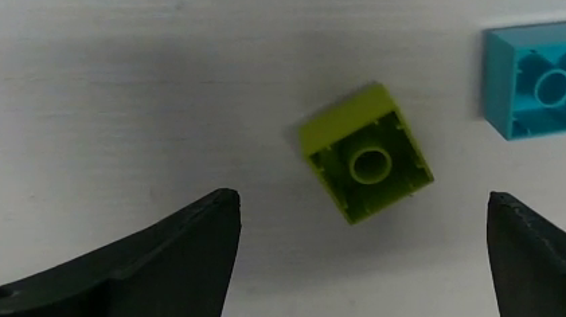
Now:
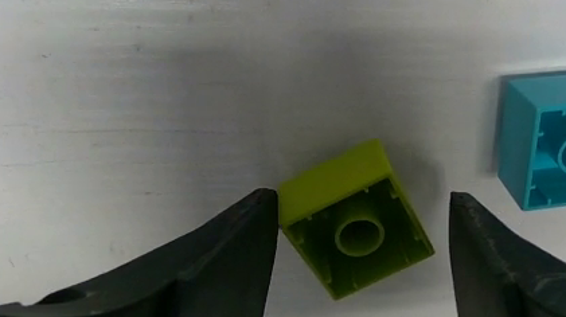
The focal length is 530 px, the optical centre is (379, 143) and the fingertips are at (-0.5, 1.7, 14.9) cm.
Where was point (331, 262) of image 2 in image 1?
[346, 189]
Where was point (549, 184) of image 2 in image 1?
[527, 117]
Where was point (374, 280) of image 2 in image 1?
[384, 205]
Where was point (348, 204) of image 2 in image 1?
[360, 137]
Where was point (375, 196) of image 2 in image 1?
[383, 129]
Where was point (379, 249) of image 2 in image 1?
[388, 177]
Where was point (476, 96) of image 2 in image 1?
[462, 47]
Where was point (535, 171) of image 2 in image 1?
[515, 105]
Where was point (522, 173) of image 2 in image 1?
[504, 108]
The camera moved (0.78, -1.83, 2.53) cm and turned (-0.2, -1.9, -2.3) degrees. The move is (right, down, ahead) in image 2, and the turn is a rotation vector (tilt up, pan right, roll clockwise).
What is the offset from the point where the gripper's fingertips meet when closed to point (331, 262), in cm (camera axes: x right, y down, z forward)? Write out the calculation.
Same point in image 1: (346, 189)
Lens distortion: small
Corrected for the turn = (346, 189) rotated by (0.2, 1.9, 2.3) degrees = (362, 186)
Disparity in y = 186 - 262 = -76 px
Pixels from centre = 186 - 143 = 43 px
Depth = (focal length * move down - pixels from centre * move ahead) / disparity = (530 * (-1.83) - 43 * 2.53) / (-76) = (-969.9 - 108.79) / (-76) = -1078.69 / (-76) = 14.2 cm
Right of the camera = (x - centre x) * depth / focal length = (331 - 379) * 14.2 / 530 = -1.3 cm
Down from the camera = (y - centre y) * depth / focal length = (262 - 143) * 14.2 / 530 = 3.2 cm
Offset = (right, down, depth) - fingertips = (-1.3, 3.2, 14.2) - (-0.5, 1.7, 14.9) = (-0.8, 1.5, -0.7) cm
Between the fingers? yes
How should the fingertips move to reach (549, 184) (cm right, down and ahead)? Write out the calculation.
Same point in image 1: (527, 117)
Lens distortion: small
Corrected for the turn = (527, 117) rotated by (0.2, 1.9, 2.3) degrees = (547, 121)
Disparity in y = 121 - 184 = -63 px
Pixels from centre = 121 - 143 = -22 px
Depth = (focal length * move down - pixels from centre * move ahead) / disparity = (530 * (-1.83) - (-22) * 2.53) / (-63) = (-969.9 - (-55.66)) / (-63) = -914.24 / (-63) = 14.5 cm
Right of the camera = (x - centre x) * depth / focal length = (549 - 379) * 14.5 / 530 = 4.7 cm
Down from the camera = (y - centre y) * depth / focal length = (184 - 143) * 14.5 / 530 = 1.1 cm
Offset = (right, down, depth) - fingertips = (4.7, 1.1, 14.5) - (-0.5, 1.7, 14.9) = (5.2, -0.6, -0.4) cm
Between the fingers? no
